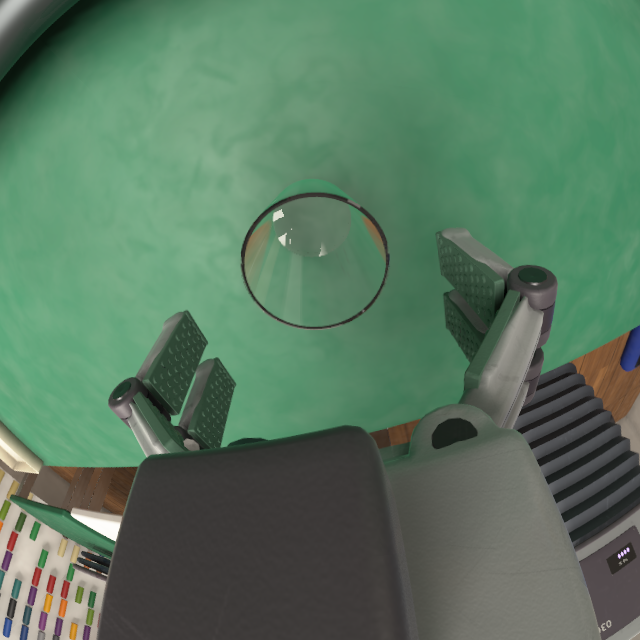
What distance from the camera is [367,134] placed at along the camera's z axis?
0.580 feet

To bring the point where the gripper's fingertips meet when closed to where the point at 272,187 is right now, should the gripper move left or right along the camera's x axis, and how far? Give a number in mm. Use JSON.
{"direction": "left", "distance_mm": 34}

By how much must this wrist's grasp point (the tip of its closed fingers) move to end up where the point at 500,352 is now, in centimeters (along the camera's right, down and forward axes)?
(3.8, 0.8, -7.9)

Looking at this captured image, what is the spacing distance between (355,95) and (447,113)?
0.07m

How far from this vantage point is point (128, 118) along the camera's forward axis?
0.15 metres

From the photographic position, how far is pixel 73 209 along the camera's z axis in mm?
185

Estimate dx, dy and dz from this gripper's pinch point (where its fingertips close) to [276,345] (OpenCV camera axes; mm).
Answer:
(-40, 24, 135)

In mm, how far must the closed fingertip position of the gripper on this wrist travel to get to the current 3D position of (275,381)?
178

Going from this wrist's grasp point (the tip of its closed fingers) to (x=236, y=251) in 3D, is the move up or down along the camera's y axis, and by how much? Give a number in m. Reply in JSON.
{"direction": "up", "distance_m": 0.051}

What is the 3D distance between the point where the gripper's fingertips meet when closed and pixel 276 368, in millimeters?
163

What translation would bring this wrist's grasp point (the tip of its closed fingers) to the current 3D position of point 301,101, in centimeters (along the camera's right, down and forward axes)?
(-1.3, -14.2, 2.7)

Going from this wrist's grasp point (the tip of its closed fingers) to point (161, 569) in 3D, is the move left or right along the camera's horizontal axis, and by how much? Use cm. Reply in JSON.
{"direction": "left", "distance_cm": 1.6}

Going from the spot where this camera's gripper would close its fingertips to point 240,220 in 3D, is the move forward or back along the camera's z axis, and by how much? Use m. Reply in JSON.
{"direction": "forward", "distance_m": 0.071}

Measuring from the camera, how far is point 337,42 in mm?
139

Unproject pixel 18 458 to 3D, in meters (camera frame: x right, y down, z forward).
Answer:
(-0.804, 0.369, 0.459)

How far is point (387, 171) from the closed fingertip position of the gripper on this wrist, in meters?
0.13

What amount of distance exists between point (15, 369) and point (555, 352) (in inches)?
29.45

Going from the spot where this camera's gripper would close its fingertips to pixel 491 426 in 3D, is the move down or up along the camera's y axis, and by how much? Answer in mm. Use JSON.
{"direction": "down", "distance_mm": 19}

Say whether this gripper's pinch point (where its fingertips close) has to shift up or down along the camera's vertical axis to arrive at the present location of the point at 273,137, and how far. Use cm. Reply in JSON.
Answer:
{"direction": "up", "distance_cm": 12.1}

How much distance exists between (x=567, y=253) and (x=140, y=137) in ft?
1.26
